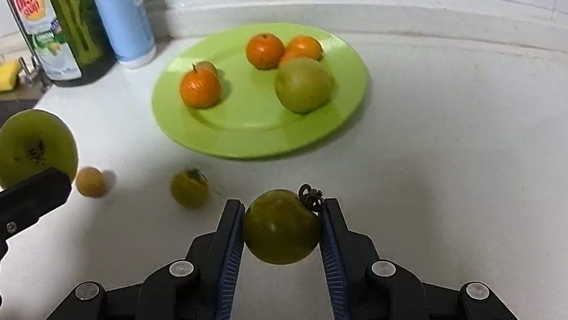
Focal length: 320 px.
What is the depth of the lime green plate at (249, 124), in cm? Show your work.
Real span ≈ 21.5 cm
Opposite edges: (152, 97), (366, 83)
Span in pixels = sqrt((366 - 152)^2 + (97 - 83)^2) = 214 px
Distance = focal length * real span / span in pixels = 320 * 21.5 / 214 = 32.1 cm
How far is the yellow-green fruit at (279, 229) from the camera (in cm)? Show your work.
Real span ≈ 2.7 cm
Opposite edges: (253, 200), (304, 257)
Span in pixels = sqrt((304 - 253)^2 + (257 - 200)^2) = 76 px
Distance = focal length * real span / span in pixels = 320 * 2.7 / 76 = 11.4 cm
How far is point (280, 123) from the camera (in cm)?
29.0
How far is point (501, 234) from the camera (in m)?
0.189
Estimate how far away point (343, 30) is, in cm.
41.2
